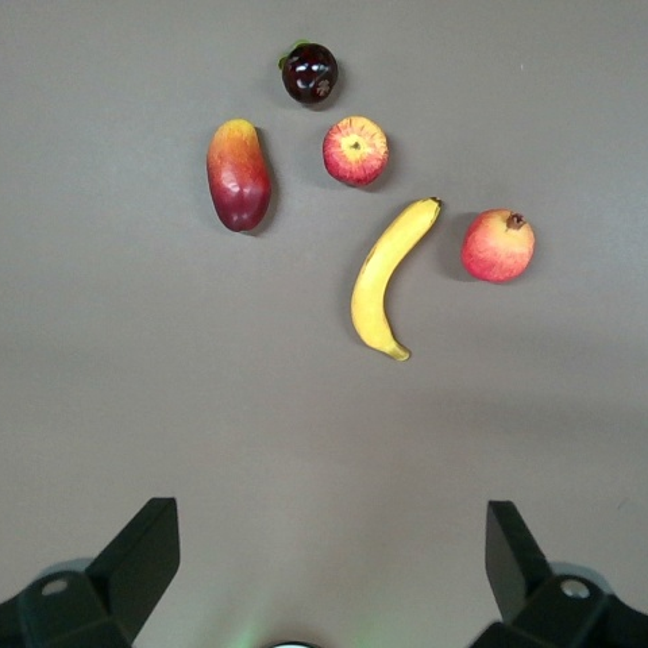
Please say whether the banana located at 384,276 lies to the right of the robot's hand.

Yes.

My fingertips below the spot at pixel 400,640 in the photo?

No.

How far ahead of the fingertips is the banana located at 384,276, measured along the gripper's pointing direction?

436 millimeters along the approach axis.

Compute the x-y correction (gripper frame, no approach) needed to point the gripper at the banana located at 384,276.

You'd move 31 millimeters to the right and 85 millimeters up.

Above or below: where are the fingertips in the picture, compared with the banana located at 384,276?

The fingertips appear below the banana located at 384,276 in the picture.

